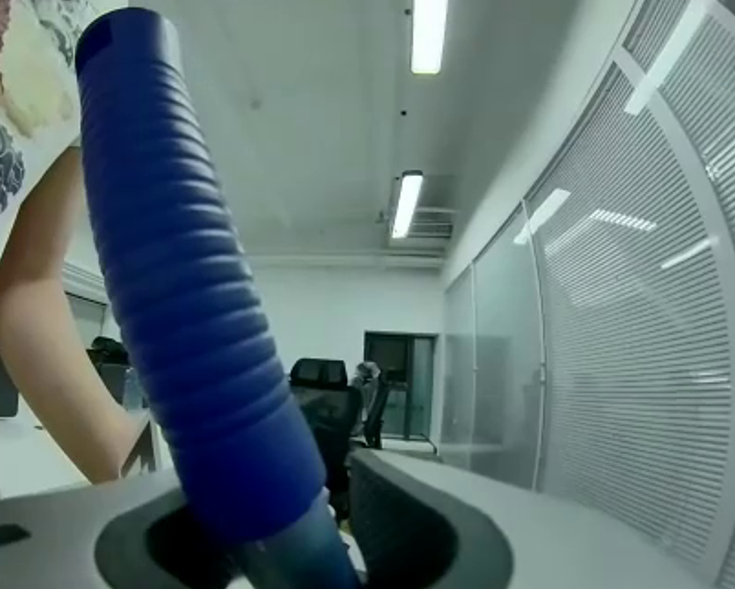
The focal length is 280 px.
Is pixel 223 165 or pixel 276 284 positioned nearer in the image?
pixel 223 165

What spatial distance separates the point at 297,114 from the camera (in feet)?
9.060

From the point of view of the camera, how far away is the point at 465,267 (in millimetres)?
3682

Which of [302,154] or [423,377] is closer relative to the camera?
[302,154]

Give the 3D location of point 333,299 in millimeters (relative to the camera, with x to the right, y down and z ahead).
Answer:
(-593, 79, 4884)

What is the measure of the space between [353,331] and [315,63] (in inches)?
152.27

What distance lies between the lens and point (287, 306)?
4797 millimetres

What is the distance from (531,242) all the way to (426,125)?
194.6 centimetres

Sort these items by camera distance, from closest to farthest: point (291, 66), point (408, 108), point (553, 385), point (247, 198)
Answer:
point (553, 385) → point (291, 66) → point (408, 108) → point (247, 198)

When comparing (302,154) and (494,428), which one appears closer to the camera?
(494,428)

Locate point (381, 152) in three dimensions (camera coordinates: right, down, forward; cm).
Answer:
(22.8, -183.1, 344.0)

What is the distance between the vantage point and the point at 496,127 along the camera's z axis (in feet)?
8.264

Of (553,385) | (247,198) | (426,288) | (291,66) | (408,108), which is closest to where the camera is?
(553,385)

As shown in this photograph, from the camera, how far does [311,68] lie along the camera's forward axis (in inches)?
89.05

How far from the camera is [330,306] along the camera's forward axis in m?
4.849

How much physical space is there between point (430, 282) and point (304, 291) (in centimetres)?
226.5

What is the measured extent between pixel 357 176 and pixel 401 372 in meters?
3.332

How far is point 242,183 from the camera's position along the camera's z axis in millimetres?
3721

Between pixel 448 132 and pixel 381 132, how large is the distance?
2.746 ft

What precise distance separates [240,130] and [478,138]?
277.6 centimetres

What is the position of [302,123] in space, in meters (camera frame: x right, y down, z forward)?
(-0.673, -2.009, 2.889)

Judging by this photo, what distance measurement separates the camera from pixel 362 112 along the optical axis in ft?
9.325

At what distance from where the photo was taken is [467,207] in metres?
3.610
